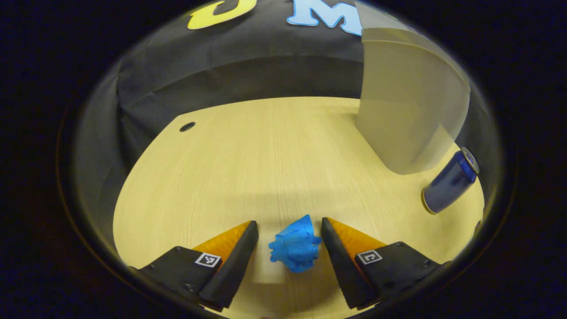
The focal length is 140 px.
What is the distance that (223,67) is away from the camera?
37.9 cm

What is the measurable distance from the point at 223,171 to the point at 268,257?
0.14 meters

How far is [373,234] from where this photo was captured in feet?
0.38

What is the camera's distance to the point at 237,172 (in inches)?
7.54

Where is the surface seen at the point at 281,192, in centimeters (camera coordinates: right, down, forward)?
(-0.2, 3.9, 16.6)

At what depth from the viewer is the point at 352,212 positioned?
0.458 feet

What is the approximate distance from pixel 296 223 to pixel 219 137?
0.23m

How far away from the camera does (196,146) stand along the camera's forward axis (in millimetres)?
244

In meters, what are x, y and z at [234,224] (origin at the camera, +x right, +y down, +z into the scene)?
(-0.054, 0.077, 0.137)

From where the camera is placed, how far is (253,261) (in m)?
0.11

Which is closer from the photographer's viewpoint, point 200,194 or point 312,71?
point 200,194

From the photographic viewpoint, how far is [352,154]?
0.21 meters

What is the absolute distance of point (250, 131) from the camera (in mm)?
265

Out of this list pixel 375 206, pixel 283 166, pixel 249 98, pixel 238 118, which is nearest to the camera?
pixel 375 206

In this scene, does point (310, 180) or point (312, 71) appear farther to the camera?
point (312, 71)

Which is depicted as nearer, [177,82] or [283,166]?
[283,166]

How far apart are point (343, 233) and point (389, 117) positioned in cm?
17.9

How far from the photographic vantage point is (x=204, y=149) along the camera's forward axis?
23.4cm

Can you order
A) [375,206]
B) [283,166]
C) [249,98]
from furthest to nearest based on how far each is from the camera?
[249,98], [283,166], [375,206]

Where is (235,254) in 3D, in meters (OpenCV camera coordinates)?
(-0.031, 0.067, 0.071)

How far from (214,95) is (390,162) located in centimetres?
60.7

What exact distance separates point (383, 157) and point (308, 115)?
19.7 cm

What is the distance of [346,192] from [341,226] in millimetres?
65
